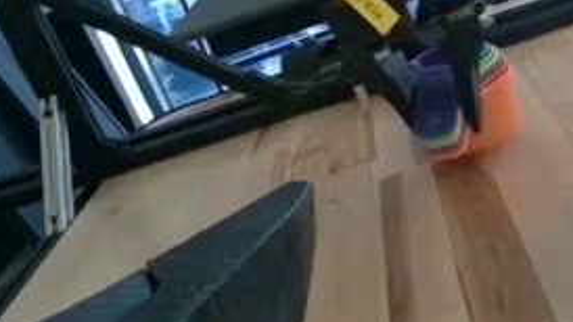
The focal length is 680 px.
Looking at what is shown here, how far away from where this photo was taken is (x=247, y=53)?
3.802 ft

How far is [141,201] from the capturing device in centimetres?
72.9

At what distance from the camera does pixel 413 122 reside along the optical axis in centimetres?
46.2

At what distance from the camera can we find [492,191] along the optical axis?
0.469m

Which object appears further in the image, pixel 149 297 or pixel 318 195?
pixel 318 195

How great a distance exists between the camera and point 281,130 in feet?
2.474

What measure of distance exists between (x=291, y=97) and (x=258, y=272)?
70.6 cm

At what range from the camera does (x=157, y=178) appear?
0.766 meters

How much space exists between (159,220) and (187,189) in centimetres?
5.4

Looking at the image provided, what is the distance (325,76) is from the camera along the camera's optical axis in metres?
0.772

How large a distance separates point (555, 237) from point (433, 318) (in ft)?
0.296

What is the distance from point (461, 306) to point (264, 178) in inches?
12.03

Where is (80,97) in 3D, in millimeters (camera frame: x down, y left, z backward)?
(-73, 219, -804)

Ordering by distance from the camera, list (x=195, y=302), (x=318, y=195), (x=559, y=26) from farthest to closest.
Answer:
(x=559, y=26), (x=318, y=195), (x=195, y=302)

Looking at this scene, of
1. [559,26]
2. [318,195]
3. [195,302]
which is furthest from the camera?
[559,26]

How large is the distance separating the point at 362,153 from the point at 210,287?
549 mm

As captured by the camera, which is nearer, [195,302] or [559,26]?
[195,302]

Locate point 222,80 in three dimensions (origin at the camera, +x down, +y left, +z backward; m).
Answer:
(-0.093, 0.069, -0.801)

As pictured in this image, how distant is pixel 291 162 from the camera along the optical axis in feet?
2.179

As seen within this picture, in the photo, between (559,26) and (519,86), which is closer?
(519,86)

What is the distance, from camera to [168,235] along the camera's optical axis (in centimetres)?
62.7

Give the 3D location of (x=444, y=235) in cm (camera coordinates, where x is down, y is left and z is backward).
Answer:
(5.0, -10.5, -44.7)

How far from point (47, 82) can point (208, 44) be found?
0.409m
